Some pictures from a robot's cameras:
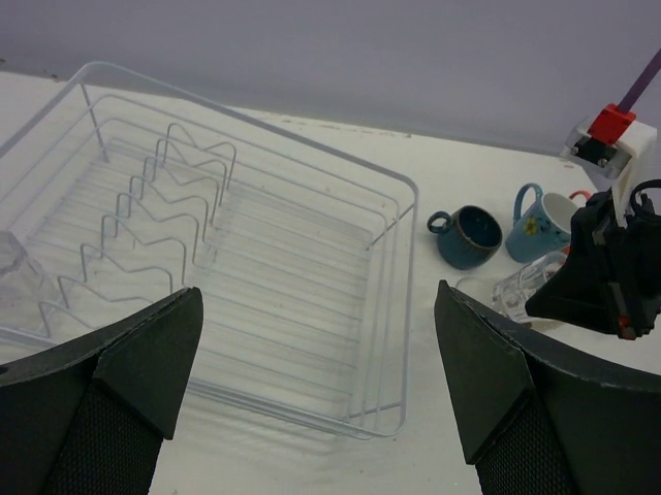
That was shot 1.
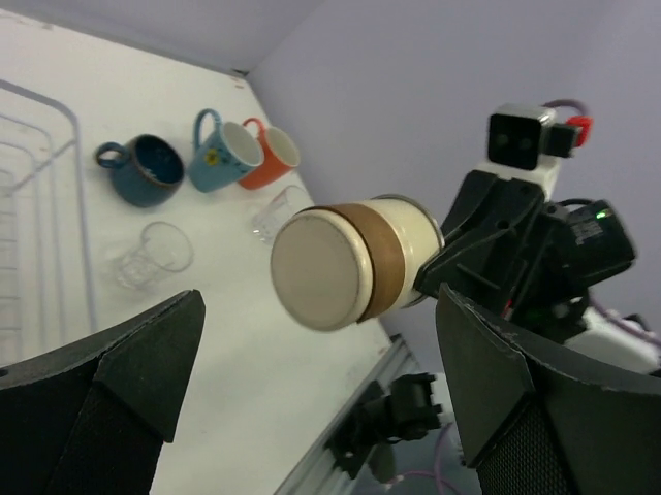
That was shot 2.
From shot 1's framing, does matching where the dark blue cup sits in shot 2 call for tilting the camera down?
yes
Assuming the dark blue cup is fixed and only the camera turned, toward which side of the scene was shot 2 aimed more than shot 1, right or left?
right
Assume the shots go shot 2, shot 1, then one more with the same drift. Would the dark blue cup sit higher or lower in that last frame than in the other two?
lower
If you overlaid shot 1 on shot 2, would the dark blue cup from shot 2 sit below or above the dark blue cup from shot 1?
above
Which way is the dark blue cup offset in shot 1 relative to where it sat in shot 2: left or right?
right
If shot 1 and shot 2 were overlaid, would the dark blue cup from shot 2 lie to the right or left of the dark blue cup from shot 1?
left
